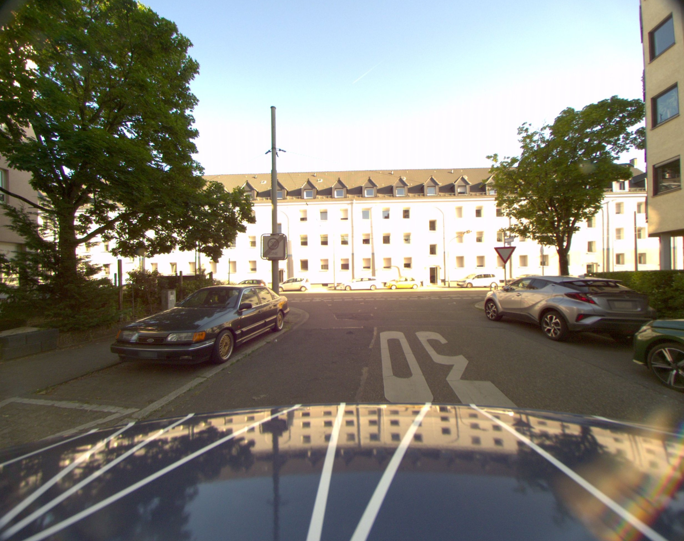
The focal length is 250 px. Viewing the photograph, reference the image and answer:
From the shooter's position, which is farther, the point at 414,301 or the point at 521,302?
the point at 414,301

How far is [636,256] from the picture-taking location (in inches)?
1216

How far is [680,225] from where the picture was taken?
9221 mm

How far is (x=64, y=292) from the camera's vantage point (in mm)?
5564

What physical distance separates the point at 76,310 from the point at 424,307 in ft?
40.4

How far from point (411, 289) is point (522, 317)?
20.9 metres

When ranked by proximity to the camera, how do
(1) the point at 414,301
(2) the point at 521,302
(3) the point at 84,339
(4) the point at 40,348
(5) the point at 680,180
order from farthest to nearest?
(1) the point at 414,301 > (5) the point at 680,180 > (2) the point at 521,302 > (3) the point at 84,339 > (4) the point at 40,348

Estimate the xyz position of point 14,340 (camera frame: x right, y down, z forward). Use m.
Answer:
(-6.45, 1.39, 4.99)

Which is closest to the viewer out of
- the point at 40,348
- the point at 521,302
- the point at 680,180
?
the point at 40,348

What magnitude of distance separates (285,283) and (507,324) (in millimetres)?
22687

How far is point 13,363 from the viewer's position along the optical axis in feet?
15.1

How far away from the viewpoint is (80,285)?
6020mm

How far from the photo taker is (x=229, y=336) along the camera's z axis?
4913 millimetres

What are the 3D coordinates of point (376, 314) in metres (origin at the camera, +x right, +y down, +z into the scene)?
(1.47, 1.88, 10.61)

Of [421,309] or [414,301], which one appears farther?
[414,301]

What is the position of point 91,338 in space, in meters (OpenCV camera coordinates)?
(-5.93, 1.60, 5.99)

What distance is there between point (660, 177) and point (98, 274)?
1930 cm

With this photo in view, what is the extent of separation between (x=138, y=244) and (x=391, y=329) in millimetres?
12091

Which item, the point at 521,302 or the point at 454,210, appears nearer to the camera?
the point at 521,302

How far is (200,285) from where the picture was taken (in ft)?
32.6

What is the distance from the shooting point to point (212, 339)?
4347 millimetres

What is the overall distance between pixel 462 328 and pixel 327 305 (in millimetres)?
7818

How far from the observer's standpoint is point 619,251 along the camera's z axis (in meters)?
30.6
